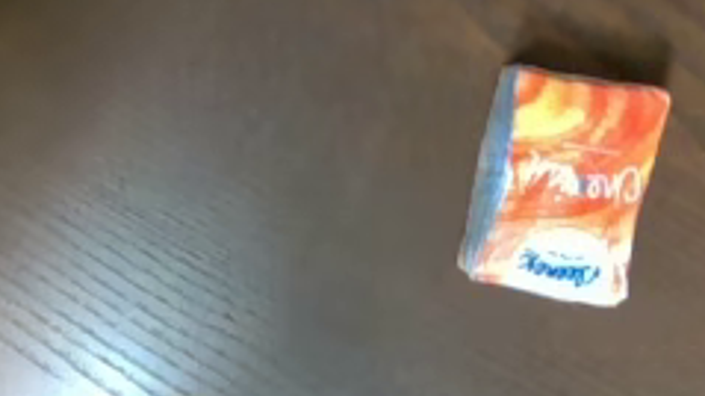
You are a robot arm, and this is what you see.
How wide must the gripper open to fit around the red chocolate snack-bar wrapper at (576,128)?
It's about 2.2 in across.

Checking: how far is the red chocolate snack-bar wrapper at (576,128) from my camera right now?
12.5 in from the camera.

